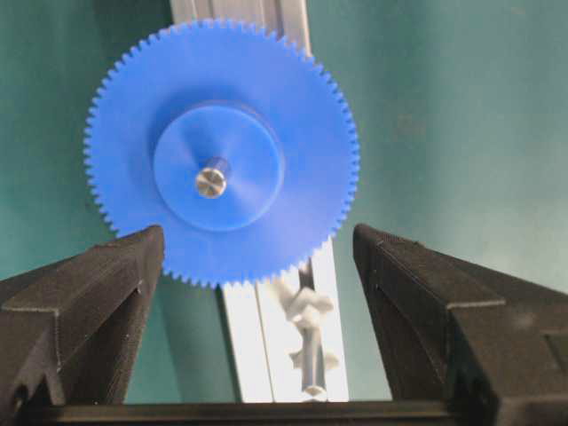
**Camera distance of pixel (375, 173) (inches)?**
11.6 inches

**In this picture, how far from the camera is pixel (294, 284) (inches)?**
11.3 inches

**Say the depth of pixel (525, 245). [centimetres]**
30.9 centimetres

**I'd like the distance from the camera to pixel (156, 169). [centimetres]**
23.7 centimetres

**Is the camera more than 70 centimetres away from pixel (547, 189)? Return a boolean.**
false

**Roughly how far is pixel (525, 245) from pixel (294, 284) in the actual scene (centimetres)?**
13.1 centimetres

